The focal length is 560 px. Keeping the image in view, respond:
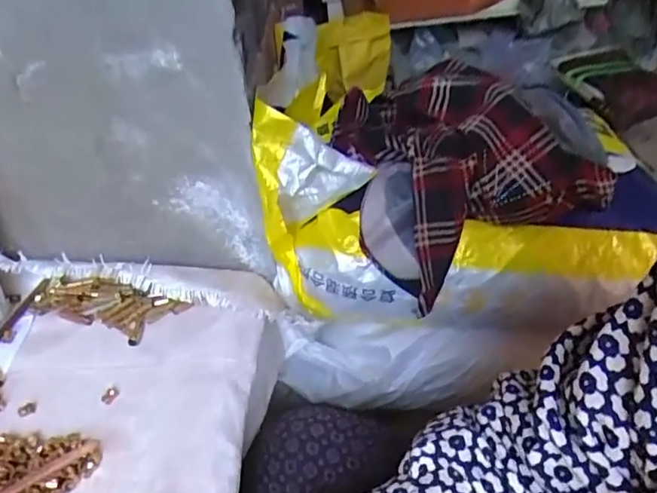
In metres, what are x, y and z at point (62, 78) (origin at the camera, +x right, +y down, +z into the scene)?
(-0.214, -0.135, 0.451)

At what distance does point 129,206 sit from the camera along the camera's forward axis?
1.790ft

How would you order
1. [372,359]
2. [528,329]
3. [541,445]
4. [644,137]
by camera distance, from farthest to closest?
[644,137], [372,359], [528,329], [541,445]

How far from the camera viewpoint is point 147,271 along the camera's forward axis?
54.2 centimetres

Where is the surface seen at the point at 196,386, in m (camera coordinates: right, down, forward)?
(-0.111, 0.117, 0.470)

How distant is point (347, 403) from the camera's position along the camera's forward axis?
0.656 meters

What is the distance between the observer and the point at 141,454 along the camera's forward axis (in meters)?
0.426

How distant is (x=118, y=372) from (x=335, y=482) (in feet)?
0.703

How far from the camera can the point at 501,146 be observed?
1.701 ft

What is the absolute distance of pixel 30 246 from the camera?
550mm

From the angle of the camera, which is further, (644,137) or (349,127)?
(644,137)

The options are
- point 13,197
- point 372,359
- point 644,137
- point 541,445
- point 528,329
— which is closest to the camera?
point 541,445

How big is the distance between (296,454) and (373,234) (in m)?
0.218

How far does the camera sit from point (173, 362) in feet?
1.623

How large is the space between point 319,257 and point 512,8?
1.913m

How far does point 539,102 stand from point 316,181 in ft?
0.736

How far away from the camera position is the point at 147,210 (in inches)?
21.83

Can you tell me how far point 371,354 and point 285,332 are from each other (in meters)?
0.104

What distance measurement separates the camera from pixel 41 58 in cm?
44.0

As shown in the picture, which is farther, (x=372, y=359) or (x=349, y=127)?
(x=372, y=359)

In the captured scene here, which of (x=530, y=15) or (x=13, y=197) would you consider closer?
(x=13, y=197)

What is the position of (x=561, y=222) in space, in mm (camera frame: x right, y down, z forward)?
(230, -23, 555)

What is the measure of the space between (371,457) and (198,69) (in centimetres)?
34.0
